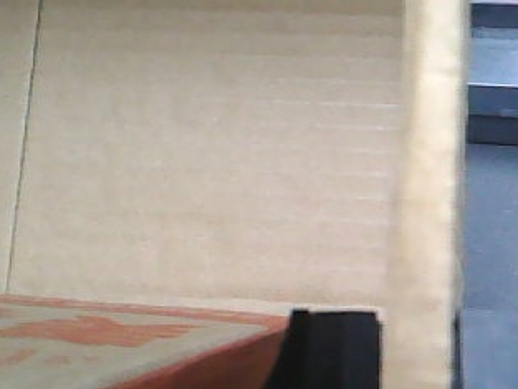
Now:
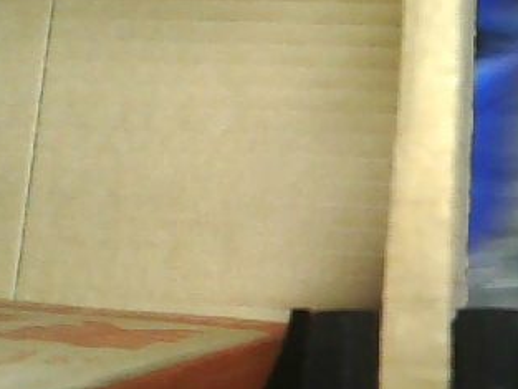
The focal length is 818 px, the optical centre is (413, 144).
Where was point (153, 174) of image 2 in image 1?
[149, 167]
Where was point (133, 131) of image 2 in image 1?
[129, 123]
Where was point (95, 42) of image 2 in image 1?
[89, 33]
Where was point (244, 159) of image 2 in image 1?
[241, 152]
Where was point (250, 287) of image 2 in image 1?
[248, 280]
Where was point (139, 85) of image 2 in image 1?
[135, 76]
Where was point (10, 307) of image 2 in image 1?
[6, 300]
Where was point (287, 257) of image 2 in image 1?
[284, 249]
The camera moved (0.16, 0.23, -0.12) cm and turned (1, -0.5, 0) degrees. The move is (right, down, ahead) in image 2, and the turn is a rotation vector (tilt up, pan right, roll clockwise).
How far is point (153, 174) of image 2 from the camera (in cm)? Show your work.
Match in image 1: (149, 167)
Lens distortion: small
With the camera's turn undone = (149, 167) rotated by (-1, 0.5, 0) degrees = (157, 181)
Disparity in y = 181 - 174 = 7 px, too small to triangulate
Depth: about 27.0 cm
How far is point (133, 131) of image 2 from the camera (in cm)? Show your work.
Match in image 1: (129, 123)
Lens distortion: small
With the camera's turn undone = (129, 123) rotated by (-1, 0.5, 0) degrees = (137, 137)
Disparity in y = 137 - 131 = 6 px, too small to triangulate
Depth: about 27.7 cm
